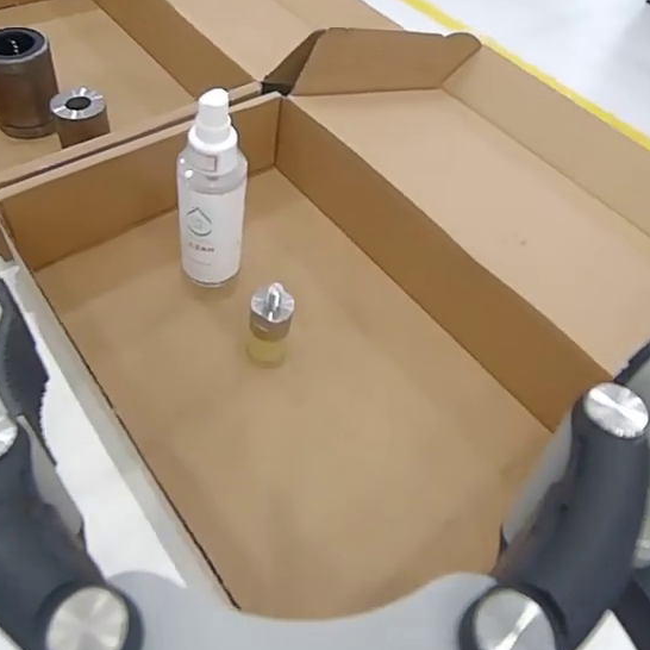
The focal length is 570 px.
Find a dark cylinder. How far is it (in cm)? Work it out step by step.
Position in the image: (16, 67)
Endpoints: (7, 29), (31, 137)
Span in pixels = √((31 - 7)² + (137 - 29)²) = 111 px
True span ≈ 8.2 cm
Distance = focal length × true span / span in pixels = 570 × 8.2 / 111 = 42.1 cm
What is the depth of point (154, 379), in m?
0.331
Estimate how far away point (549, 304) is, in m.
0.332
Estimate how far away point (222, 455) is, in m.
0.308
